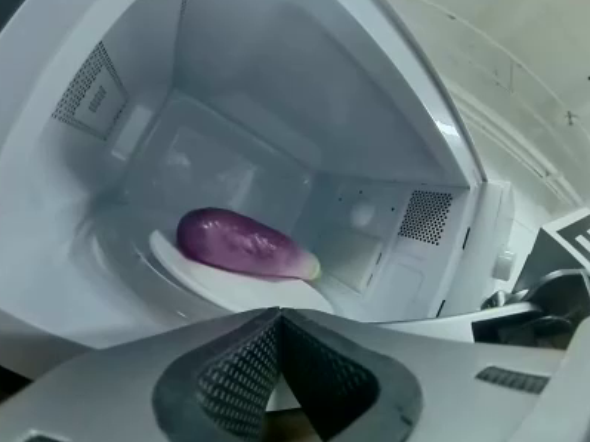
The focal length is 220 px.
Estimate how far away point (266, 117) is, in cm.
27.2
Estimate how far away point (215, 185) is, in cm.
31.1
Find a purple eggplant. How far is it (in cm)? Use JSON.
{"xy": [215, 237], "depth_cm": 15.2}
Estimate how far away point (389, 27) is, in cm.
10.3
